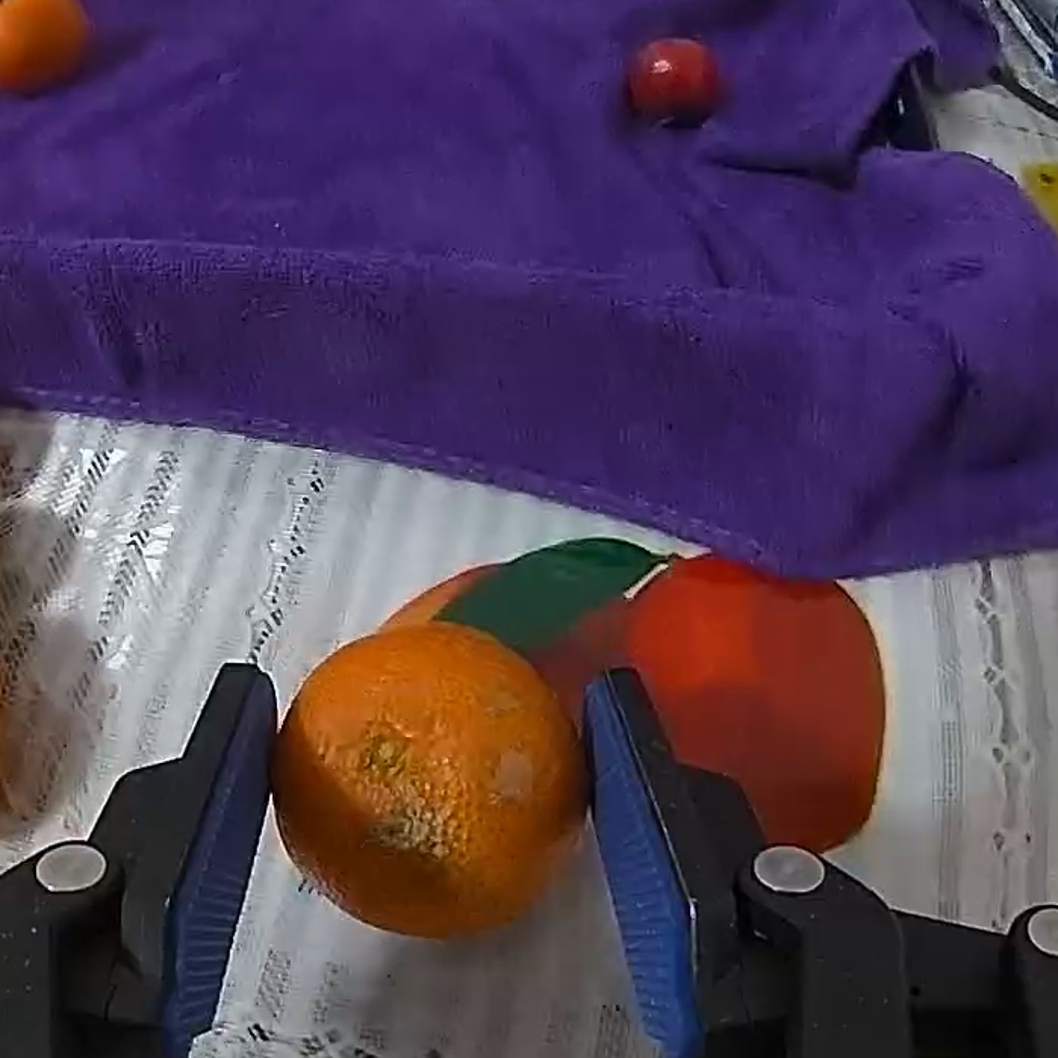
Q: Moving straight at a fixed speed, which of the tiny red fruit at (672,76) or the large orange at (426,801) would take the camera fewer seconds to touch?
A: the large orange
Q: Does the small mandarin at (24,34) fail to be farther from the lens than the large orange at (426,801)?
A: no
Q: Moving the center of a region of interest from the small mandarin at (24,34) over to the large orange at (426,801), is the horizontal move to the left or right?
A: right
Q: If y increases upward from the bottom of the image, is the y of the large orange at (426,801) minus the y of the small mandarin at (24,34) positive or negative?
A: negative
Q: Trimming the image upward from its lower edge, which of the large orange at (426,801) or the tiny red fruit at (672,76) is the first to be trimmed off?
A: the large orange
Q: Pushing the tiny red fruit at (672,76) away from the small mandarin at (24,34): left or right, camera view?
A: right
